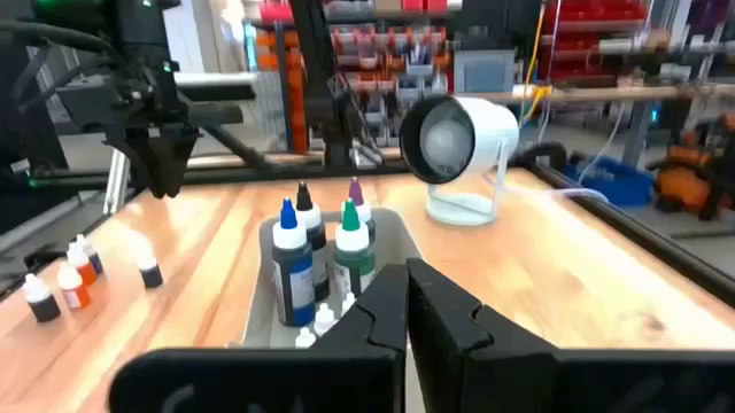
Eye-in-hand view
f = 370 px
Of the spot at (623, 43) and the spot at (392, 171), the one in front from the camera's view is the spot at (392, 171).
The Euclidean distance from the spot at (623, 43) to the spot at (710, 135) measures 1.57 meters.
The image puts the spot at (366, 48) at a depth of 2.09 meters.
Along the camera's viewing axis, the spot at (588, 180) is 2.41 meters out.
